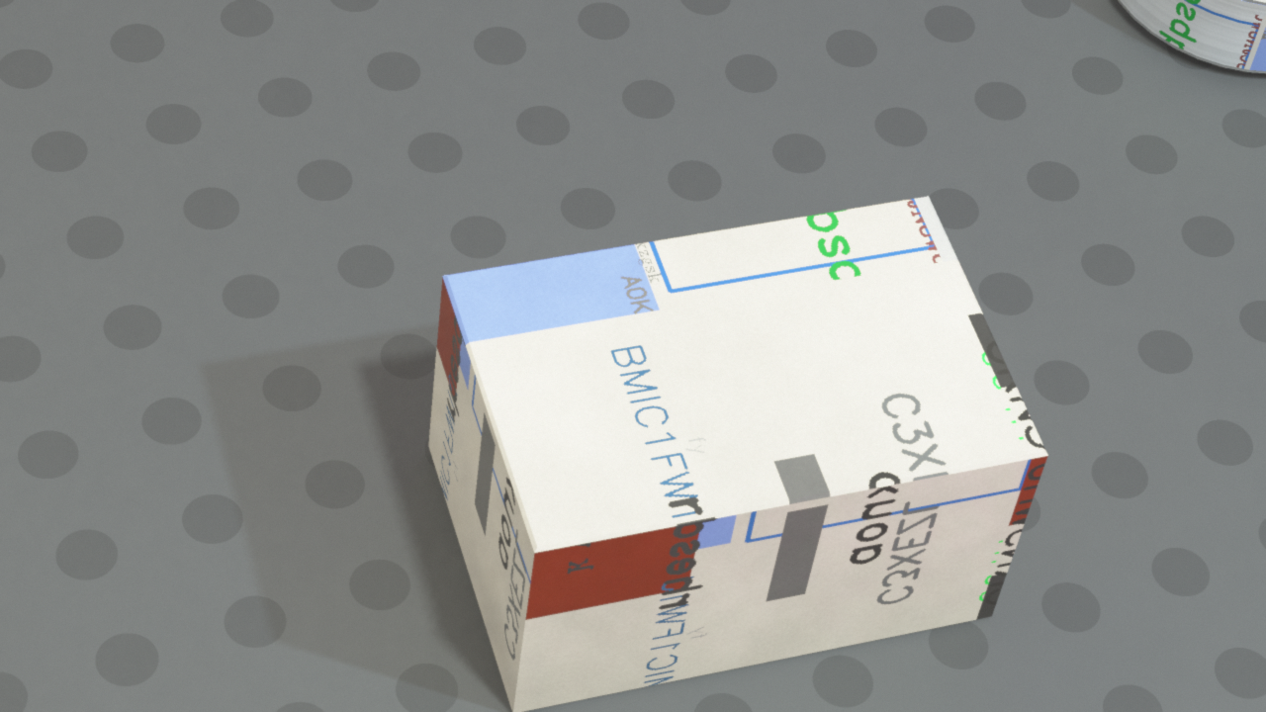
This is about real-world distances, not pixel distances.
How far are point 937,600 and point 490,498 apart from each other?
112mm

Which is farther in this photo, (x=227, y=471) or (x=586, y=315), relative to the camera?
(x=227, y=471)

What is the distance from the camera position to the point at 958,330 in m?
0.708

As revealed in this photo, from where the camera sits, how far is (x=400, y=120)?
82.2 centimetres

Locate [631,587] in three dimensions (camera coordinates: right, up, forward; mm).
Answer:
(0, -52, 681)

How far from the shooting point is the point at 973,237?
32.14 inches

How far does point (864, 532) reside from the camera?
0.692m

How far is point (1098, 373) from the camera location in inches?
31.17

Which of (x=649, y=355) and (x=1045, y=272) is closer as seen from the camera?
(x=649, y=355)

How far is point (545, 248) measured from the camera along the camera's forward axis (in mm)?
799

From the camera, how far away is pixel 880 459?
68.2 centimetres

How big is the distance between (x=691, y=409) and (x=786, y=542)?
36 millimetres

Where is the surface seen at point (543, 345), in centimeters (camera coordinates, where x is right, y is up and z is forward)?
(-2.0, 0.2, 69.3)

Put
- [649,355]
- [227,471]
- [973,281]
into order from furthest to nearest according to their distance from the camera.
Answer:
[973,281]
[227,471]
[649,355]

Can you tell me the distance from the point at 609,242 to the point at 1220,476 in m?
0.168

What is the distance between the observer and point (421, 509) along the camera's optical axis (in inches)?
29.27

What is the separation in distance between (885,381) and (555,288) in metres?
0.079

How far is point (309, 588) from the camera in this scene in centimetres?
72.6

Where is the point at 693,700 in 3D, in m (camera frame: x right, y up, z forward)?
(0.014, -0.081, 0.718)

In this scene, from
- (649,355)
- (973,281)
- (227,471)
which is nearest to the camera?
(649,355)

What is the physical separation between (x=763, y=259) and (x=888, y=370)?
42 mm

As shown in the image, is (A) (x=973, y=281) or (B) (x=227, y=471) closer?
(B) (x=227, y=471)

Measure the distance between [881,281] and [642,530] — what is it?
0.093m
